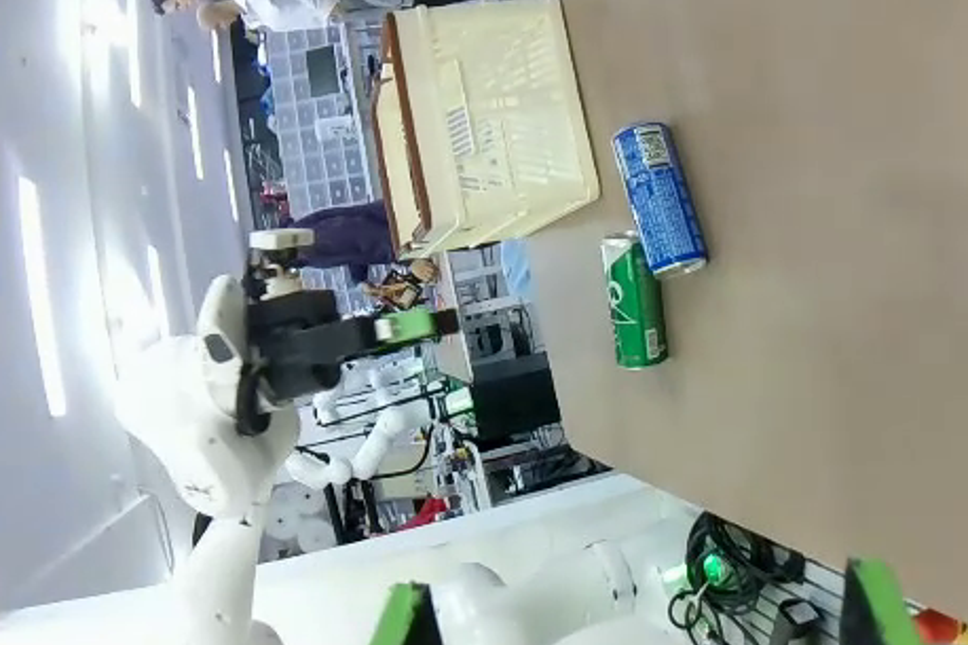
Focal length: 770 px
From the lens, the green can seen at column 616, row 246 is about 724mm away.
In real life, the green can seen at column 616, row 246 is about 131mm long.
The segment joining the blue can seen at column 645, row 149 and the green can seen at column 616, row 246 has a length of 119mm.
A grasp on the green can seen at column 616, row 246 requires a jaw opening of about 49mm.
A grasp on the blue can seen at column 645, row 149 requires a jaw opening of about 50mm.
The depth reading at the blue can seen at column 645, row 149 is 632mm.
